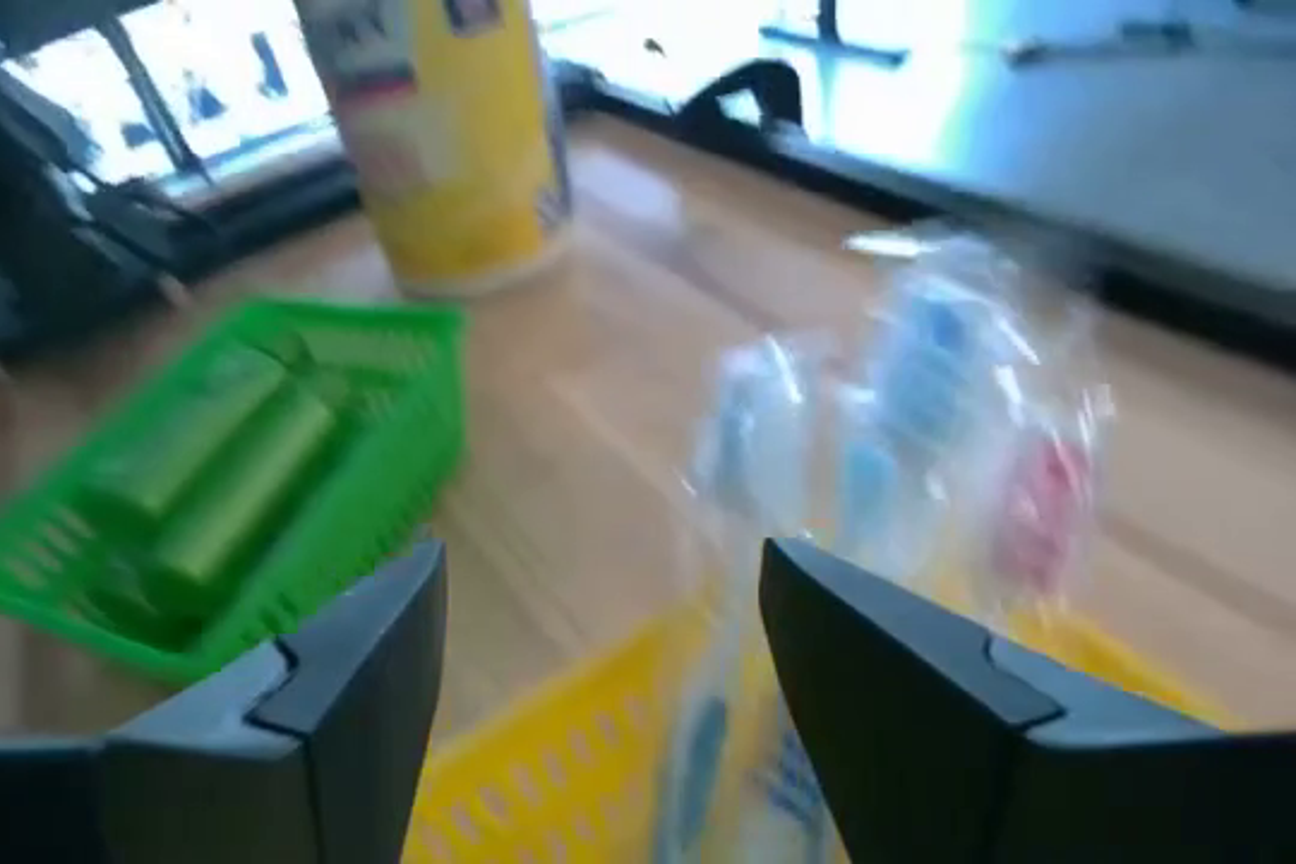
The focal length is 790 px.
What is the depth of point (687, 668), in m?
0.16
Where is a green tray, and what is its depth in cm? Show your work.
Location: (30, 565)
Edges: (70, 638), (456, 310)
Apparent size = √((456 − 70)² + (638 − 310)²) = 507 px
True size ≈ 15.3 cm
Depth = focal length × true size ÷ apparent size = 790 × 15.3 ÷ 507 = 23.8 cm
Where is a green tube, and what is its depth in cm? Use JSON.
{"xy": [236, 507], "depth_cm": 24.0}
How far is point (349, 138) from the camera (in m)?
0.35
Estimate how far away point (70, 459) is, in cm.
25.8
